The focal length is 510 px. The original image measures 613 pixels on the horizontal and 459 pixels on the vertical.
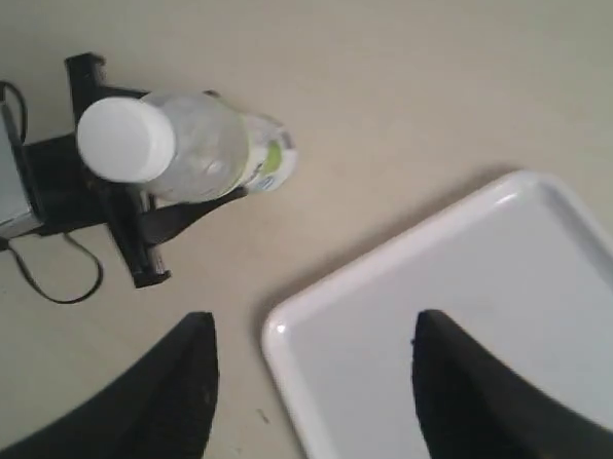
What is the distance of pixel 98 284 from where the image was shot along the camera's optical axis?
1.606ft

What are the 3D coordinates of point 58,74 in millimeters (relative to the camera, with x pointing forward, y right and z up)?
(565, -276, 173)

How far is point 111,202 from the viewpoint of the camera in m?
0.332

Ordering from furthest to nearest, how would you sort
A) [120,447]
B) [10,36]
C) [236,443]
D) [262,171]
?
1. [10,36]
2. [236,443]
3. [262,171]
4. [120,447]

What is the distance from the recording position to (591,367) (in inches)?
13.53

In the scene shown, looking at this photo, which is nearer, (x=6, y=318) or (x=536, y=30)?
(x=536, y=30)

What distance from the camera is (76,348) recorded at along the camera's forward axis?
48.3 centimetres

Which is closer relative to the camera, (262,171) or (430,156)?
(262,171)

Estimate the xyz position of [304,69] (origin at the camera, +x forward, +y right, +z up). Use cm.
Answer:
(46.3, -0.1, 14.8)

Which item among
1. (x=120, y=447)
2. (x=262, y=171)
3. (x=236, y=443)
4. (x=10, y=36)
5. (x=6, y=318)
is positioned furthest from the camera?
(x=10, y=36)

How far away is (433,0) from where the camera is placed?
1.472 feet

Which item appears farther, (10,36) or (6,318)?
(10,36)

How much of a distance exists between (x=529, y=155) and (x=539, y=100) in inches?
1.95

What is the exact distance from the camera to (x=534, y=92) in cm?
40.8

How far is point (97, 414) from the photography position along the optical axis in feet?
0.253

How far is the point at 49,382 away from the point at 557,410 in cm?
50.4

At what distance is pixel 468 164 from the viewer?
40.6 cm

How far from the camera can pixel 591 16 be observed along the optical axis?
1.351 feet

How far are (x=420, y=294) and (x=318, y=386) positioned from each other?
10.6 centimetres

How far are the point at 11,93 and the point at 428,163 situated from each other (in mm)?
481

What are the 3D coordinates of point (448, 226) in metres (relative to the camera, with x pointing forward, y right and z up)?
(0.393, 0.110, 0.002)

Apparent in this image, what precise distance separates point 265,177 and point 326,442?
0.203m

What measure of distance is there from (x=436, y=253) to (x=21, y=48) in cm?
53.6
